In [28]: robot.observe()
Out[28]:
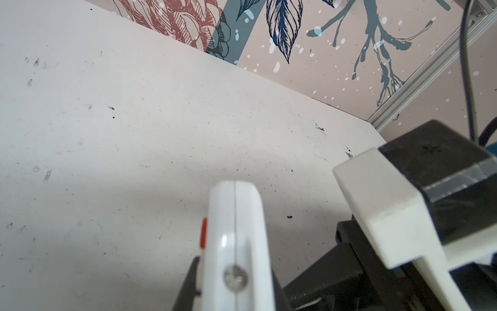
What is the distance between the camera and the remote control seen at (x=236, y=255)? About 6.9 centimeters.
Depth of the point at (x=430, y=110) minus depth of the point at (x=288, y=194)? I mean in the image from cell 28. The point at (x=430, y=110) is 41.9 centimeters farther back.
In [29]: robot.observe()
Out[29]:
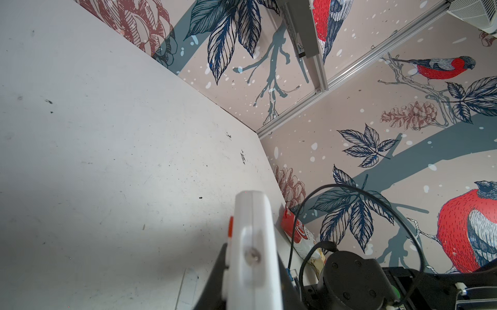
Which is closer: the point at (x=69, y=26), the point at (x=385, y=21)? The point at (x=69, y=26) is closer.
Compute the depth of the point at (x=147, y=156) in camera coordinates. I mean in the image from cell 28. 27.8 centimeters, roughly.
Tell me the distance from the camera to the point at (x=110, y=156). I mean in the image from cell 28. Around 25.0 centimeters.
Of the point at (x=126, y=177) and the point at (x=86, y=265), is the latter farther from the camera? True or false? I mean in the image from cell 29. false
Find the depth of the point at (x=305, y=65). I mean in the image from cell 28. I'd estimate 69.7 centimeters.
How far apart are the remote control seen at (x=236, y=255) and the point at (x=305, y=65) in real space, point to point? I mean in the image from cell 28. It comes to 69.7 centimeters.
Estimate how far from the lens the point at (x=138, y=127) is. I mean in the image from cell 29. That's 31.8 centimeters.
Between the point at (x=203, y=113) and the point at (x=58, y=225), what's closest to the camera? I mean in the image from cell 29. It's the point at (x=58, y=225).
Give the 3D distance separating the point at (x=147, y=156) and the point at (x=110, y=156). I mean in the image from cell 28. Approximately 4.0 centimeters.
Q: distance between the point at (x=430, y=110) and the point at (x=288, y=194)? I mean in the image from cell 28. About 66.7 centimeters.
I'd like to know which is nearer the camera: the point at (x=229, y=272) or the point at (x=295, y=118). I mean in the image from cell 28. The point at (x=229, y=272) is nearer the lens.
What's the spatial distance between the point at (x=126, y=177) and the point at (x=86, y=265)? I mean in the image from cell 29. That's roughly 10.7 centimeters.
